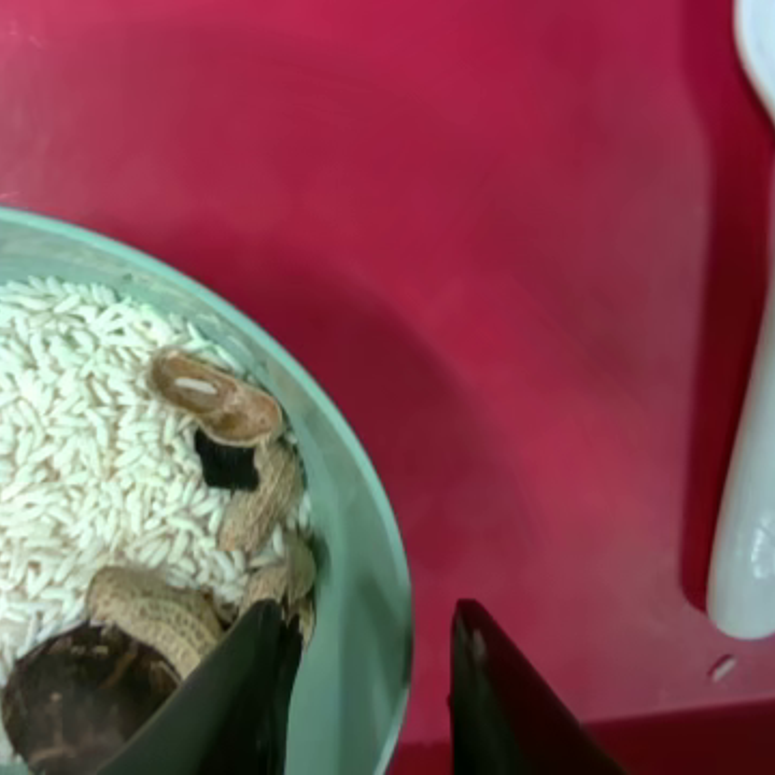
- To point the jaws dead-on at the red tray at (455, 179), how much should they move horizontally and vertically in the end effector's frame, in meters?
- Right 0.016 m / up 0.050 m
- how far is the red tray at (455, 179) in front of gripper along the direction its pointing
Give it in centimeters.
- 6.4 cm
